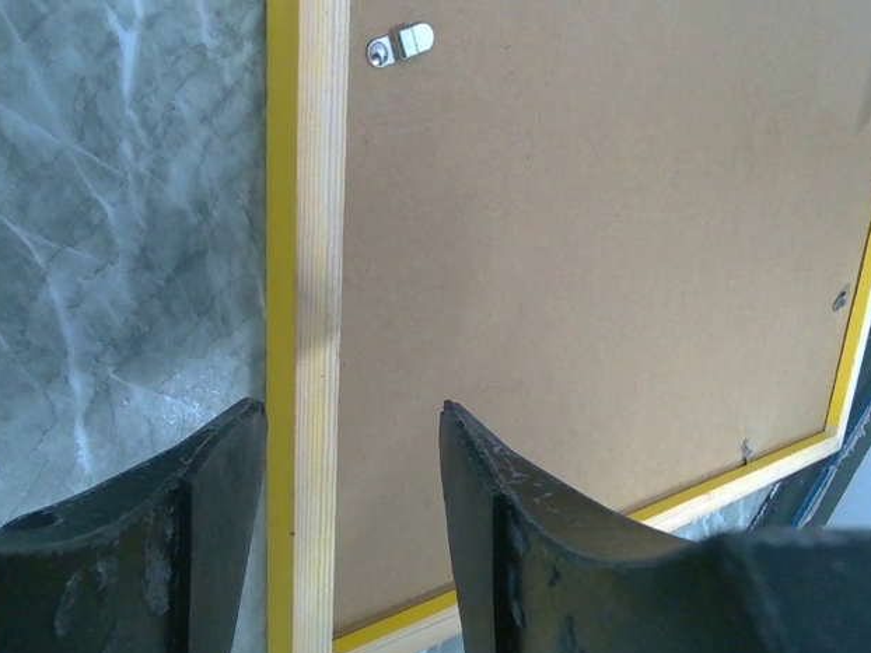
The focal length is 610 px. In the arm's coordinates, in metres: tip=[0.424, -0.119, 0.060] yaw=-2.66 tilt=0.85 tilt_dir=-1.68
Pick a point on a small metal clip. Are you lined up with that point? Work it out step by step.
Small metal clip: at (399, 45)
Spot straight below the gripper: (293, 378)
Gap right in the image ≈ 0.041 m
Gap up in the image ≈ 0.097 m
Image right, in the arm's axes = (cos(yaw), sin(yaw)) = (cos(-2.66), sin(-2.66)) = (-0.886, -0.463)
Image up, in the arm's axes = (-sin(yaw), cos(yaw)) = (0.463, -0.886)
Move = gap right × image right + gap up × image up = 0.041 × (-0.886, -0.463) + 0.097 × (0.463, -0.886) = (0.009, -0.105) m
Target = tip + move = (0.424, -0.119) + (0.009, -0.105) = (0.433, -0.224) m
Distance to move = √(0.009² + (-0.105)²) = 0.105 m
Lined up (within 0.02 m)? 0.105 ≥ 0.02, so no
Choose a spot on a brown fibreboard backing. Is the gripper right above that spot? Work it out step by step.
Brown fibreboard backing: at (618, 157)
Spot straight below the gripper: (293, 378)
Gap right in the image ≈ 0.156 m
Gap up in the image ≈ 0.071 m
Image right, in the arm's axes = (cos(yaw), sin(yaw)) = (cos(-2.66), sin(-2.66)) = (-0.886, -0.463)
Image up, in the arm's axes = (-sin(yaw), cos(yaw)) = (0.463, -0.886)
Move = gap right × image right + gap up × image up = 0.156 × (-0.886, -0.463) + 0.071 × (0.463, -0.886) = (-0.105, -0.135) m
Target = tip + move = (0.424, -0.119) + (-0.105, -0.135) = (0.319, -0.254) m
Distance to move = √((-0.105)² + (-0.135)²) = 0.171 m
Lined up (within 0.02 m)? 0.171 ≥ 0.02, so no
